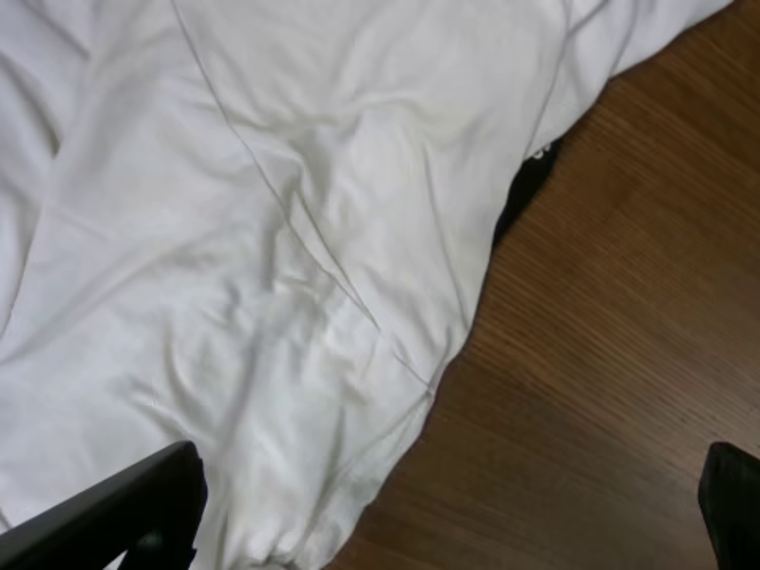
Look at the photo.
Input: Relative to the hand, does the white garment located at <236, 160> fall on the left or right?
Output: Left
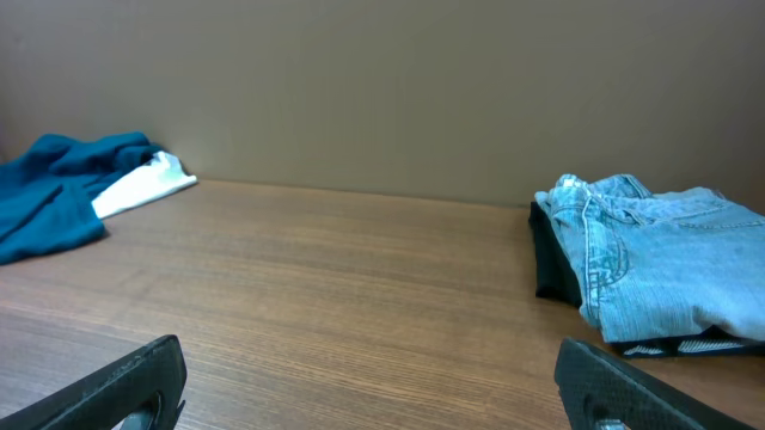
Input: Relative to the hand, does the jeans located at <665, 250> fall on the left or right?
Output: Right
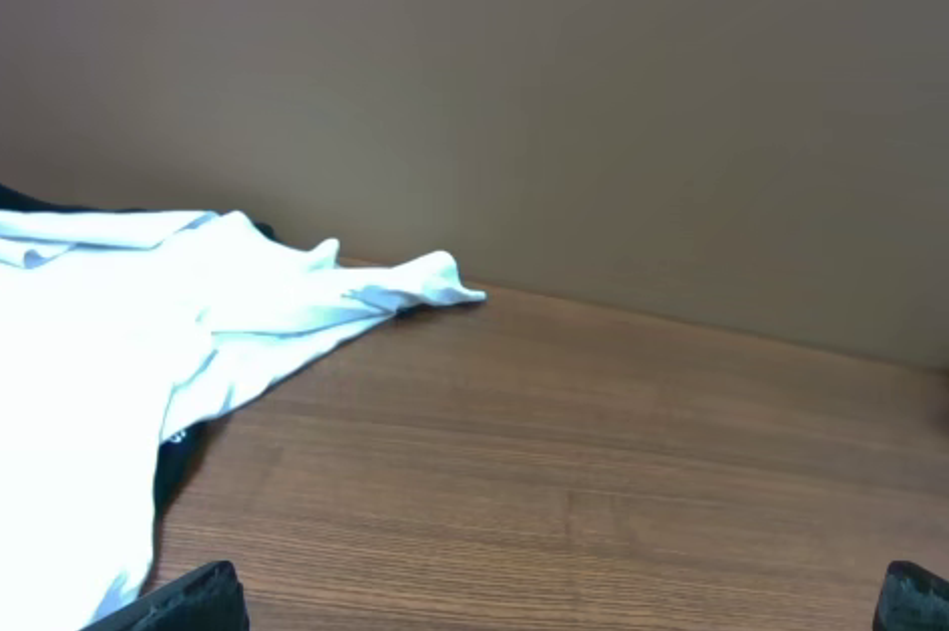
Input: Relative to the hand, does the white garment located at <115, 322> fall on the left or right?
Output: Left
